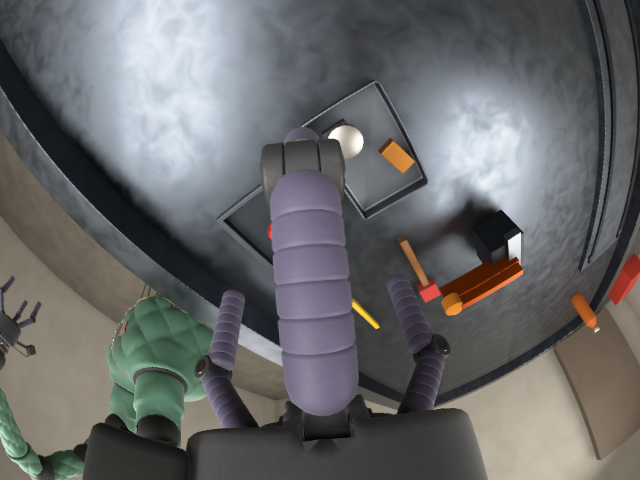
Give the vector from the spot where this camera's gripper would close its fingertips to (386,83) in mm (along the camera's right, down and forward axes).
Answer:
(114, -265, 225)

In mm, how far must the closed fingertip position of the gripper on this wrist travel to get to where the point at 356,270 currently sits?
499

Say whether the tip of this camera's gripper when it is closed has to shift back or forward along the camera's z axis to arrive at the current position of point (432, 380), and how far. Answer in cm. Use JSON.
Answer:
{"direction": "back", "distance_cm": 4.3}

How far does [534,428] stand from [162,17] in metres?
3.684

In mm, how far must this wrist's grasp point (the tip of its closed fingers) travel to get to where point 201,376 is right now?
85

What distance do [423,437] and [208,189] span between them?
500 mm

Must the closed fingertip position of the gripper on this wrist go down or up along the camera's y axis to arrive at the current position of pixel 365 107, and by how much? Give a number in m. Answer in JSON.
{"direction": "up", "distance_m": 0.226}

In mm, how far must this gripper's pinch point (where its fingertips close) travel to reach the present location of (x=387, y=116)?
357

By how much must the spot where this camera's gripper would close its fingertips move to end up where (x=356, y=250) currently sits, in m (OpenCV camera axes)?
(0.087, 0.017, 0.445)

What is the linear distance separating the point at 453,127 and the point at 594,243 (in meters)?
0.945

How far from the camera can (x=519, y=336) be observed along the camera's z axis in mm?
1101

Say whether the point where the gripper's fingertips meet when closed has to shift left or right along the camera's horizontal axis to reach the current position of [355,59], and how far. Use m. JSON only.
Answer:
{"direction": "right", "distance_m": 0.060}

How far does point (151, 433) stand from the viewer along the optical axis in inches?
14.53

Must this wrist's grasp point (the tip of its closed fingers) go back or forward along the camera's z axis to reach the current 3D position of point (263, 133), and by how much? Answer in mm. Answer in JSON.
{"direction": "forward", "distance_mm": 268}

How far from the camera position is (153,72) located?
30.2cm

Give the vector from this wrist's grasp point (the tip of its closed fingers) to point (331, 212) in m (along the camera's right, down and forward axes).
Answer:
(0.006, -0.011, -0.088)

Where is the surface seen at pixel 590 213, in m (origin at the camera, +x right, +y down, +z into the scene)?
(1.012, -0.099, 0.563)

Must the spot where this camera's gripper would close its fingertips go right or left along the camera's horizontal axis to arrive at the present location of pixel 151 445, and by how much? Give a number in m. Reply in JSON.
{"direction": "left", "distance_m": 0.028}

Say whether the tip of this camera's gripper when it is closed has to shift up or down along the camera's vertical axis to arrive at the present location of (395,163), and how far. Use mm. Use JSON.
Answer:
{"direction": "up", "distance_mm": 141}

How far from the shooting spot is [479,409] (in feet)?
6.720
